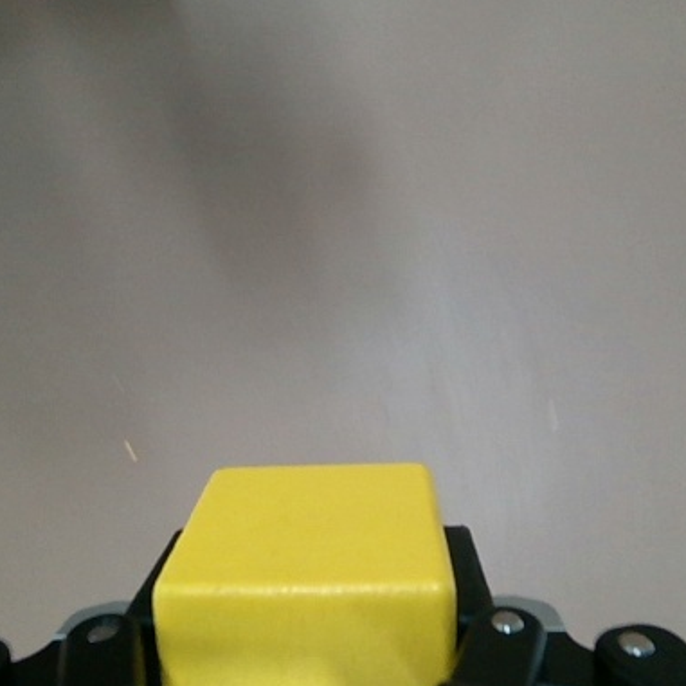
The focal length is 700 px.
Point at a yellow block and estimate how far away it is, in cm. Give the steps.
Location: (305, 593)
Edge pixels: (153, 600), (454, 600)
Apparent span = 454 - 153 = 301 px
Actual span ≈ 4.9 cm
Distance = focal length × actual span / apparent span = 700 × 4.9 / 301 = 11.4 cm
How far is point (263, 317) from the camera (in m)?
0.442
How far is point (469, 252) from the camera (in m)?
0.437
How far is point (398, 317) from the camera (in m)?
0.442
